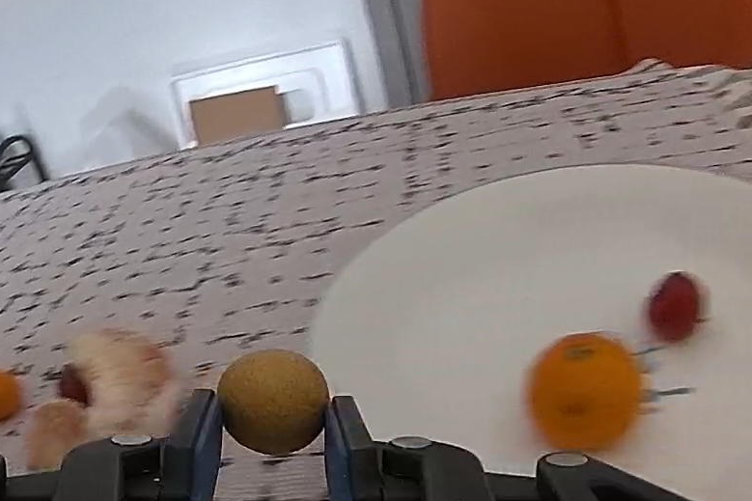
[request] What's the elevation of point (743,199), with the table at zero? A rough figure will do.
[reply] 3 centimetres.
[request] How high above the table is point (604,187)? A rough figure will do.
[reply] 3 centimetres.
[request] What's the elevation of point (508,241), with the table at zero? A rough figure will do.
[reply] 2 centimetres.
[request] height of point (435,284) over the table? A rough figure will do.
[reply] 2 centimetres.
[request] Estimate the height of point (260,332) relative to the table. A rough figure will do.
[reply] 0 centimetres.
